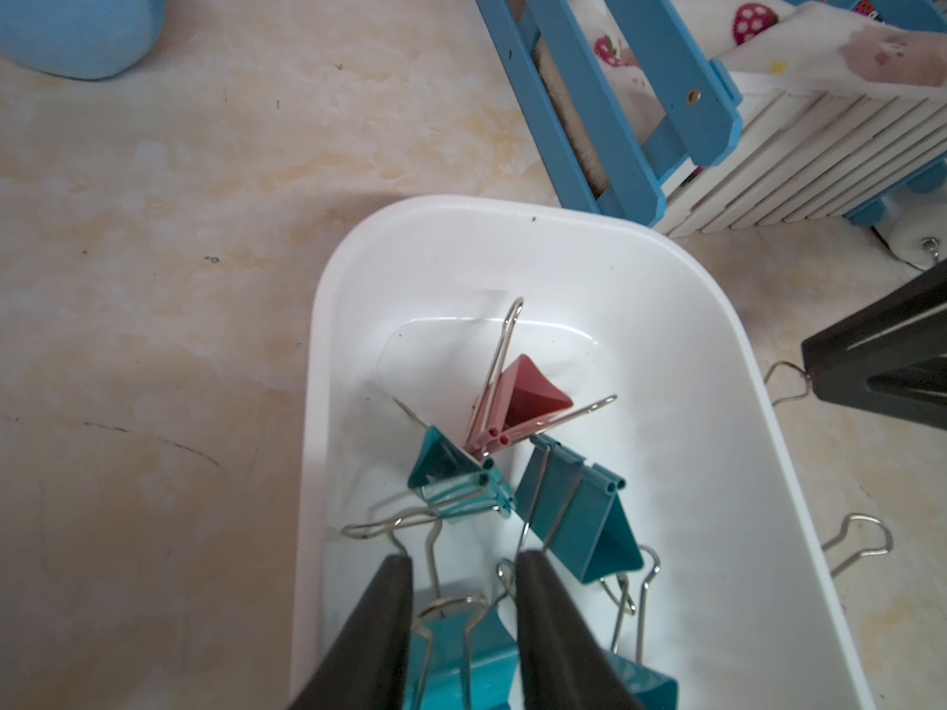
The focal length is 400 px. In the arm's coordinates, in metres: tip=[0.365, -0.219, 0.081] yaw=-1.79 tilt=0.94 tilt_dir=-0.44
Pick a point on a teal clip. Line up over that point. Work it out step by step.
Teal clip: at (460, 651)
Spot straight below the gripper: (405, 565)
Gap right in the image ≈ 0.014 m
Gap up in the image ≈ -0.022 m
Image right, in the arm's axes = (cos(yaw), sin(yaw)) = (cos(-1.79), sin(-1.79)) = (-0.217, -0.976)
Image up, in the arm's axes = (-sin(yaw), cos(yaw)) = (0.976, -0.217)
Move = gap right × image right + gap up × image up = 0.014 × (-0.217, -0.976) + (-0.022) × (0.976, -0.217) = (-0.025, -0.009) m
Target = tip + move = (0.365, -0.219) + (-0.025, -0.009) = (0.340, -0.228) m
Length of the move = √((-0.025)² + (-0.009)²) = 0.027 m
Lined up to begin with (within 0.02 m)? 0.027 ≥ 0.02, so no
